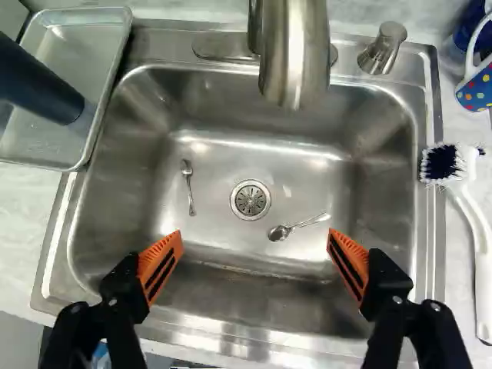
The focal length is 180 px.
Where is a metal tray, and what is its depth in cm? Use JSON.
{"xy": [79, 42], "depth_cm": 35.4}
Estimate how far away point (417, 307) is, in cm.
10.3
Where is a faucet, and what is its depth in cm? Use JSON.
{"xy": [377, 59], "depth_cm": 29.8}
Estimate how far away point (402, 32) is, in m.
0.259
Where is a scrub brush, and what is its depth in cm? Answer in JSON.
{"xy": [448, 165], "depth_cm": 24.3}
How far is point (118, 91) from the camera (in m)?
0.334
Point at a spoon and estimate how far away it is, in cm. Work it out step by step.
Pixel: (279, 232)
Edges: (269, 236), (329, 218)
Apparent size = sqrt((329 - 269)^2 + (236 - 218)^2) = 63 px
Physical size ≈ 16.7 cm
Depth = focal length * physical size / apparent size = 180 * 16.7 / 63 = 47.7 cm
